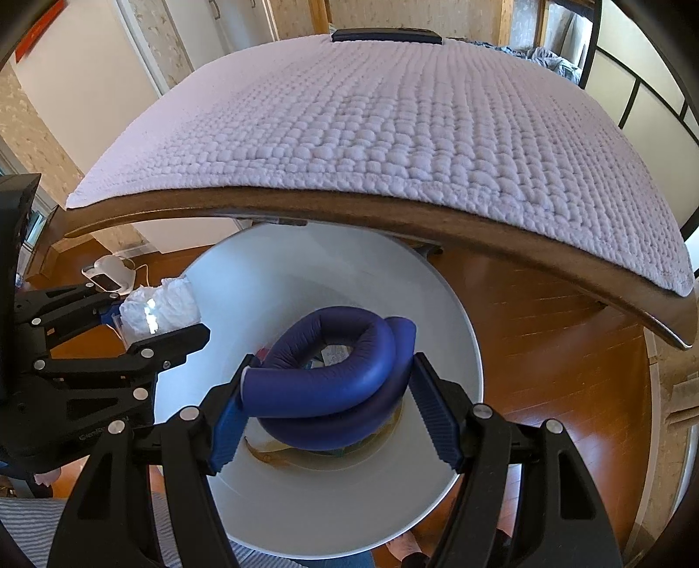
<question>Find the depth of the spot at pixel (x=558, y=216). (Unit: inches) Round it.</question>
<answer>5</answer>
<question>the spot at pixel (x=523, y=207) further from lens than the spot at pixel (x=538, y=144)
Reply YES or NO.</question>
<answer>NO</answer>
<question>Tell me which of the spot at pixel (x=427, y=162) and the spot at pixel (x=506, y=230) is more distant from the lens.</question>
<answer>spot at pixel (x=427, y=162)</answer>
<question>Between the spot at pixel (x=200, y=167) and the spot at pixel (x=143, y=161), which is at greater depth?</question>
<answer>spot at pixel (x=143, y=161)</answer>
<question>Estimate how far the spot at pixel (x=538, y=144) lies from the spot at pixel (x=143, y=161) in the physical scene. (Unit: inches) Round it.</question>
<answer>16</answer>
